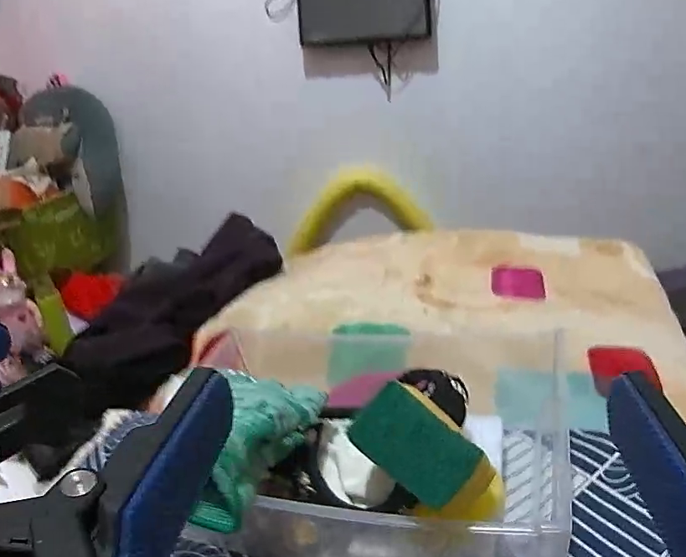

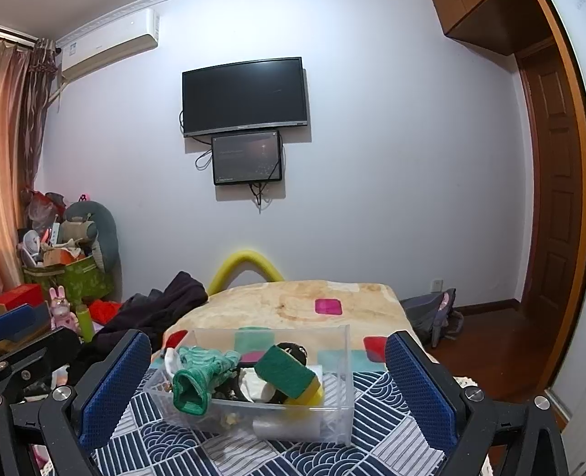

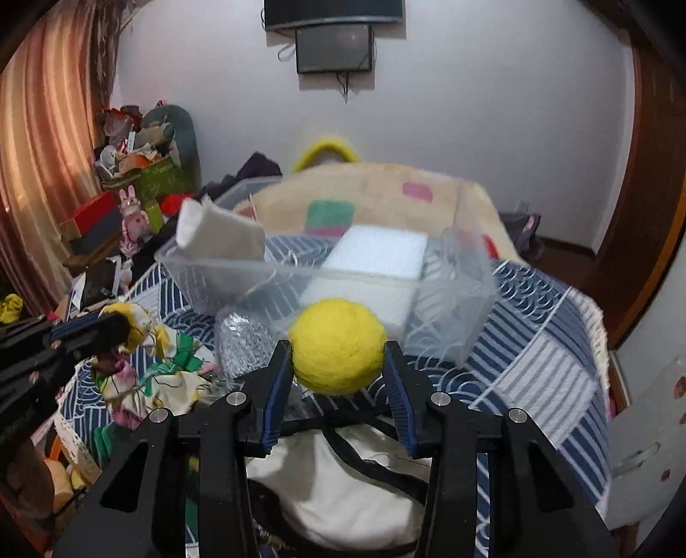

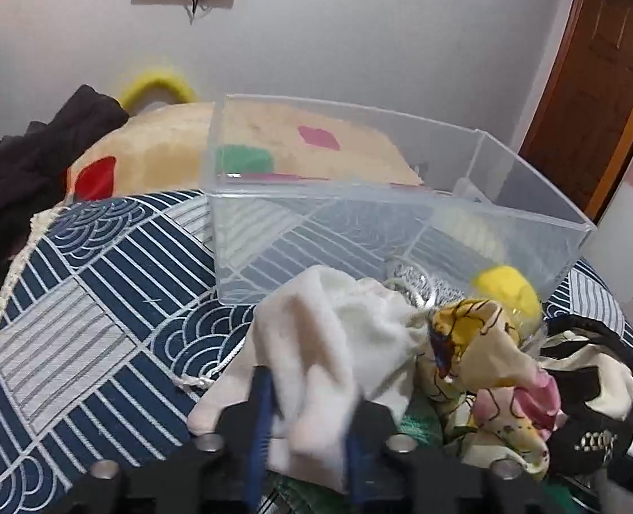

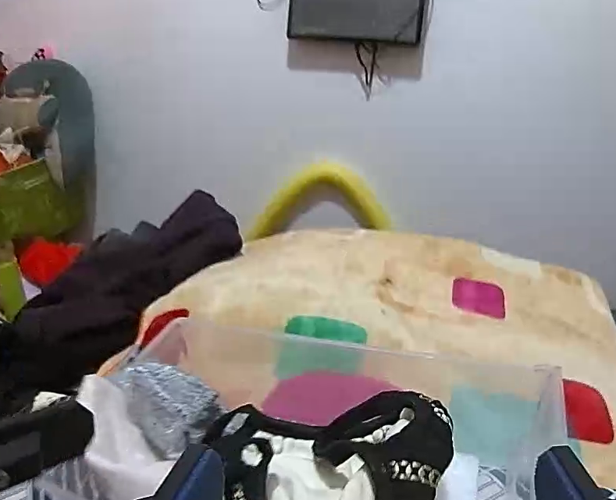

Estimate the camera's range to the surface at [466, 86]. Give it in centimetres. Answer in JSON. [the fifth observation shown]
{"estimate_cm": 135}
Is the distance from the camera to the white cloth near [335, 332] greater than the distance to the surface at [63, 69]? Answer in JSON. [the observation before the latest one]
{"estimate": false}
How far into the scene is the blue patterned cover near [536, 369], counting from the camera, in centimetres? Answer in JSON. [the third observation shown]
{"estimate_cm": 15}
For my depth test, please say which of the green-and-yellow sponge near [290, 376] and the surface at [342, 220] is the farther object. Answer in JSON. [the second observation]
{"estimate": "surface at [342, 220]"}
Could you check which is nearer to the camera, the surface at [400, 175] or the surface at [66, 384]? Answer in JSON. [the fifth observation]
{"estimate": "surface at [66, 384]"}
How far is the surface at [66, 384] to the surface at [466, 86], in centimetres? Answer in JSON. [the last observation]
{"estimate_cm": 129}
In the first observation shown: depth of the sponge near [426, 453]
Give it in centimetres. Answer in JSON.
{"estimate_cm": 21}
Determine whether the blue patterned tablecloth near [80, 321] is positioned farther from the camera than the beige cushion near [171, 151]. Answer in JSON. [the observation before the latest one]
{"estimate": false}
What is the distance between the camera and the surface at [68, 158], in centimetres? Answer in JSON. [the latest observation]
{"estimate_cm": 155}
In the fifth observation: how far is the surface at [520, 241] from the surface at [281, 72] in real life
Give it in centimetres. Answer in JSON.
{"estimate_cm": 94}
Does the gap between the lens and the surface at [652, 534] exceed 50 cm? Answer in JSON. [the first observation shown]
{"estimate": false}
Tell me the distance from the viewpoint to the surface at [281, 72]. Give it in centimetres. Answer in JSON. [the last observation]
{"estimate_cm": 147}
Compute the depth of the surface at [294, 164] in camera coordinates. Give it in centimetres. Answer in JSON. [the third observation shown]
{"estimate_cm": 148}
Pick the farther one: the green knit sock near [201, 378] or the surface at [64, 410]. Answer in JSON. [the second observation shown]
{"estimate": "green knit sock near [201, 378]"}
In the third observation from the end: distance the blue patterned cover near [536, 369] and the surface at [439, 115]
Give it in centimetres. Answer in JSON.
{"estimate_cm": 145}
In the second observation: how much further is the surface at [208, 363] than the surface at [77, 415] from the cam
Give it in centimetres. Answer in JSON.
{"estimate_cm": 23}
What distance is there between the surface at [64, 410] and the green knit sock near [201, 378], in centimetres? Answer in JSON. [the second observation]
{"estimate_cm": 23}
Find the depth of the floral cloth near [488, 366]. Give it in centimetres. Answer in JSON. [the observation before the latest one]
{"estimate_cm": 10}
